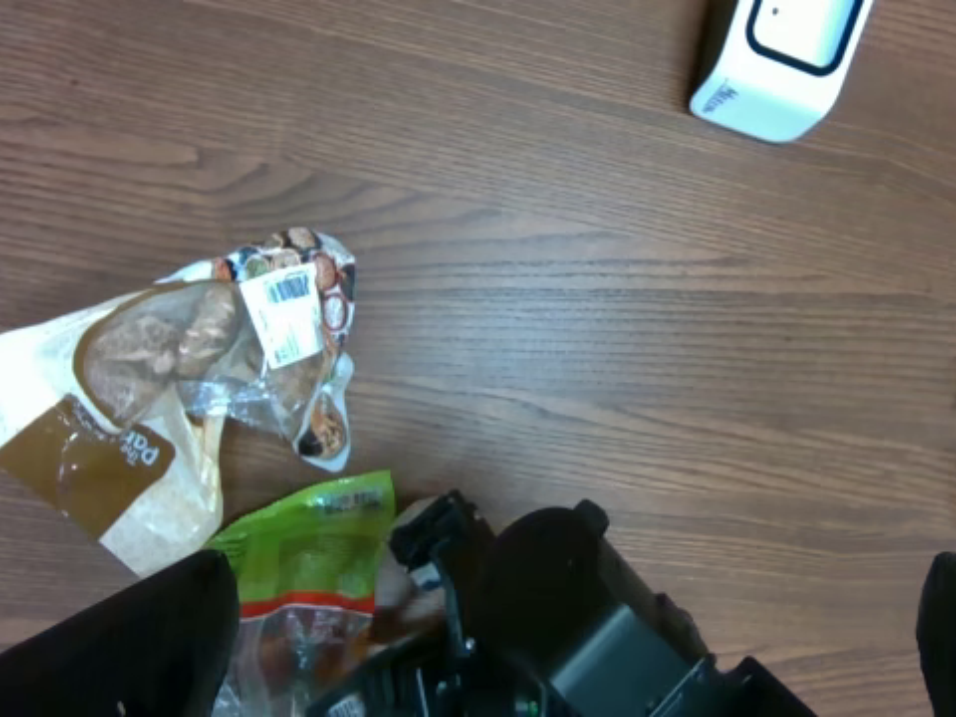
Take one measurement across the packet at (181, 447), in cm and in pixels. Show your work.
True size ≈ 13.4 cm
Edges: (125, 295), (212, 531)
Size in pixels = sqrt((212 - 125)^2 + (531 - 295)^2) = 252 px
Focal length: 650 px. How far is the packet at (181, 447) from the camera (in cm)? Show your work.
Distance = focal length * true size / size in pixels = 650 * 13.4 / 252 = 34.6 cm
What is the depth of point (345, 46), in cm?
41.2
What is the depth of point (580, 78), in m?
0.453
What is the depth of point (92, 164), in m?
0.374
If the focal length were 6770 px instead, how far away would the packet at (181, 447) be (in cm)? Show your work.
Distance = focal length * true size / size in pixels = 6770 * 13.4 / 252 = 360.0 cm
